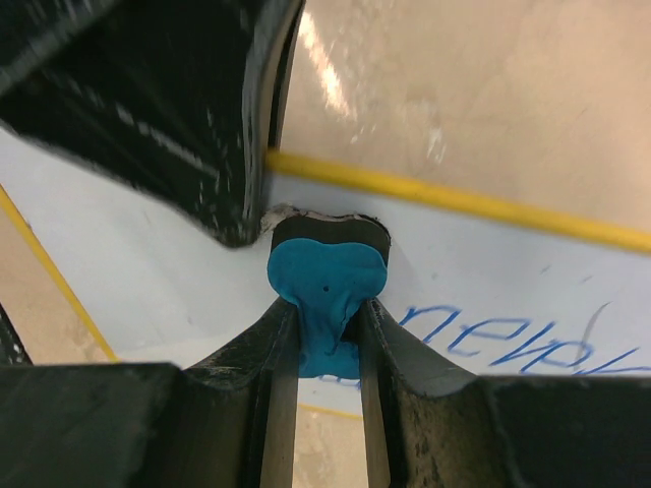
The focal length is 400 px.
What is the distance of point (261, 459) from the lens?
63mm

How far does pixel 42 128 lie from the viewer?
89 millimetres

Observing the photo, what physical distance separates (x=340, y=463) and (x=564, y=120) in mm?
302

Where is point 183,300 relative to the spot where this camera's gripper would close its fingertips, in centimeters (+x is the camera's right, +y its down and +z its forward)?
(-7.9, 0.9, 6.5)

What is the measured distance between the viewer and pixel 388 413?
79 mm

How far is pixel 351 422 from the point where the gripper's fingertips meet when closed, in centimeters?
19.2

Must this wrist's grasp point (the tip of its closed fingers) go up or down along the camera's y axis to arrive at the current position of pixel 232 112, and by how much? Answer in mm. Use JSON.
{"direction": "up", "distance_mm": 49}

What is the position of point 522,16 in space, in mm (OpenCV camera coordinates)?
(131, -162, 274)

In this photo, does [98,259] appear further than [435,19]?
No

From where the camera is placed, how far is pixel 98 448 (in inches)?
1.15

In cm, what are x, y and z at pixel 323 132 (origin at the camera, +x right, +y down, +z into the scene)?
(-0.7, -8.3, 28.4)

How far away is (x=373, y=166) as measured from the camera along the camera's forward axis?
285 mm

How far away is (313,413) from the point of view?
30.3cm

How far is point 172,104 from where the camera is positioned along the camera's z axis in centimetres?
8.8

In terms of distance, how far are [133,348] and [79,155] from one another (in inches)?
8.83

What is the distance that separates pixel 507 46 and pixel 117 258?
0.921 ft

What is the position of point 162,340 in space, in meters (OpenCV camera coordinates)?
(-0.114, 0.060, 0.265)

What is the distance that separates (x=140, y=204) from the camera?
0.501ft

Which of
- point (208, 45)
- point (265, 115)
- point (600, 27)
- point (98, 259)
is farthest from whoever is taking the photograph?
point (600, 27)

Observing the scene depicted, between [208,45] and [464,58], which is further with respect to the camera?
[464,58]

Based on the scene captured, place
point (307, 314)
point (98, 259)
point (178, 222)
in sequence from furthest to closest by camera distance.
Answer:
point (98, 259) > point (178, 222) > point (307, 314)

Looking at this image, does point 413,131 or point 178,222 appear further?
point 413,131

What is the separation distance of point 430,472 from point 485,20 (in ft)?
0.995

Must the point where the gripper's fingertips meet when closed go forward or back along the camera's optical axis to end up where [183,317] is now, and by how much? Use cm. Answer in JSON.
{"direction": "forward", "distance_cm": 8.4}

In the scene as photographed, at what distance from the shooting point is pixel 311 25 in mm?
277

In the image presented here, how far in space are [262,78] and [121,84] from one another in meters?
0.031
